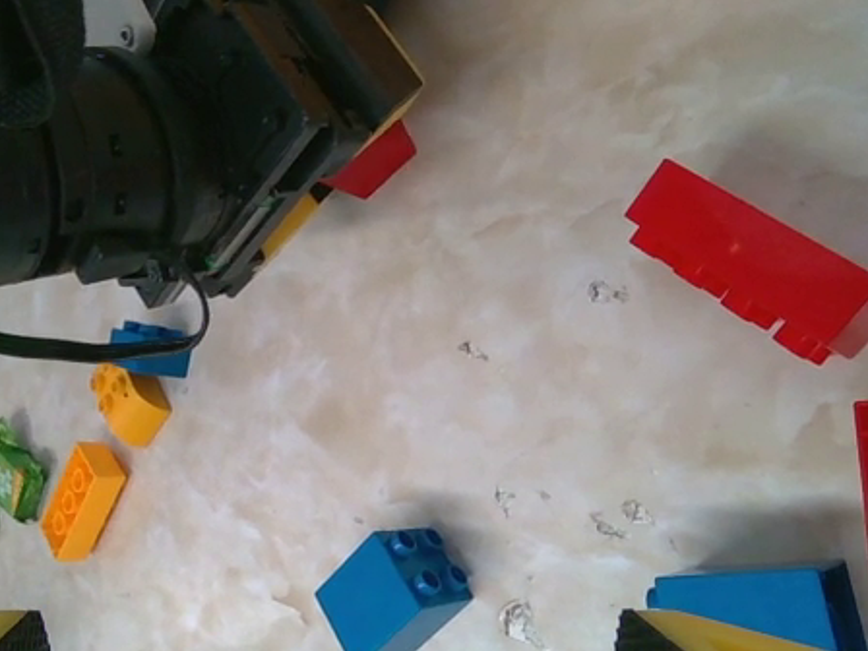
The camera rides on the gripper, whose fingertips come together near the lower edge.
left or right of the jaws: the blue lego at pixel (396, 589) right
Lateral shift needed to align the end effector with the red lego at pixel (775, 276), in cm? right: 11.0
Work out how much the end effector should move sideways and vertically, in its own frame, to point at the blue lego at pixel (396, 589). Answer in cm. right: 2.2 and down: 10.8
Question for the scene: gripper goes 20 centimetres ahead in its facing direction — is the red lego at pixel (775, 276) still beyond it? no
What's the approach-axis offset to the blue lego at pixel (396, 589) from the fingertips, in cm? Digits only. 12.8
